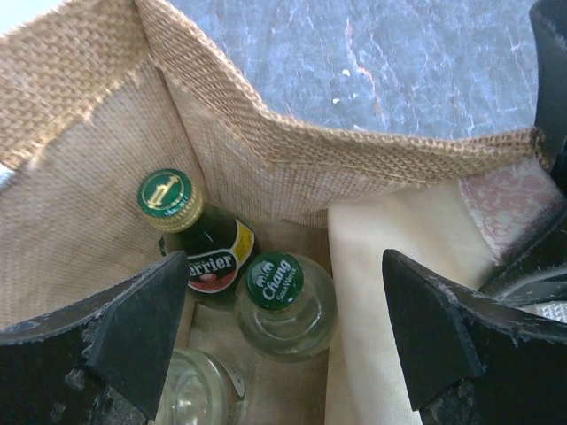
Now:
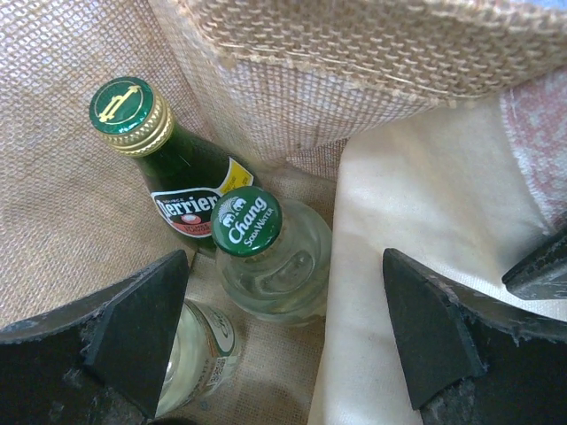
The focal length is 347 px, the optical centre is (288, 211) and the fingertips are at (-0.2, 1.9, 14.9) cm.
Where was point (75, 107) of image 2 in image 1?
[116, 198]
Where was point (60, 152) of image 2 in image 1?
[99, 235]
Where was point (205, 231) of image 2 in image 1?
[218, 286]
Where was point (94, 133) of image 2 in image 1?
[126, 215]
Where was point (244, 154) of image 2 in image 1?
[250, 216]
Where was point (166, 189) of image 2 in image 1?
[190, 254]
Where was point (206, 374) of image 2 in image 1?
[231, 419]
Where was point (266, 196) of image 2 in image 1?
[288, 258]
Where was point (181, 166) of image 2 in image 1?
[204, 235]
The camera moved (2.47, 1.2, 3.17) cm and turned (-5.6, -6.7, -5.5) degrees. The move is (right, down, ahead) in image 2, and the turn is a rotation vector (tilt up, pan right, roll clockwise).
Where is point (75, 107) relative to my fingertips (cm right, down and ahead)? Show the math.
In image 1: (116, 198)
Lens distortion: small
With the camera's turn undone = (116, 198) rotated by (5.6, 6.7, 5.5) degrees = (166, 151)
Disparity in x = 166 - 75 = 91 px
Pixels from centre = 166 - 288 = -122 px
Depth = (focal length · move right - pixels from centre · move ahead) / disparity = (347 · 2.47 - (-122) · 3.17) / 91 = (857.09 - (-386.74)) / 91 = 1243.83 / 91 = 13.7 cm
Right of the camera ≈ -8.6 cm
Down from the camera ≈ -4.1 cm
Offset = (right, down, depth) - fingertips = (-8.6, -4.1, 13.7) - (-0.2, 1.9, 14.9) = (-8.4, -6.0, -1.2) cm
Would the fingertips close on that exact spot? no
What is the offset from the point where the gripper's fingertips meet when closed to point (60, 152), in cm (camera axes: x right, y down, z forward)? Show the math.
In image 1: (99, 235)
Lens distortion: small
With the camera's turn undone = (99, 235) rotated by (5.6, 6.7, 5.5) degrees = (149, 185)
Disparity in x = 149 - 60 = 89 px
Pixels from centre = 149 - 288 = -139 px
Depth = (focal length · move right - pixels from centre · move ahead) / disparity = (347 · 2.47 - (-139) · 3.17) / 89 = (857.09 - (-440.63)) / 89 = 1297.72 / 89 = 14.6 cm
Right of the camera = (x - centre x) · depth / focal length = (60 - 288) · 14.6 / 347 = -9.6 cm
Down from the camera = (y - centre y) · depth / focal length = (152 - 211) · 14.6 / 347 = -2.5 cm
Offset = (right, down, depth) - fingertips = (-9.6, -2.5, 14.6) - (-0.2, 1.9, 14.9) = (-9.4, -4.4, -0.3) cm
Would the fingertips close on that exact spot? no
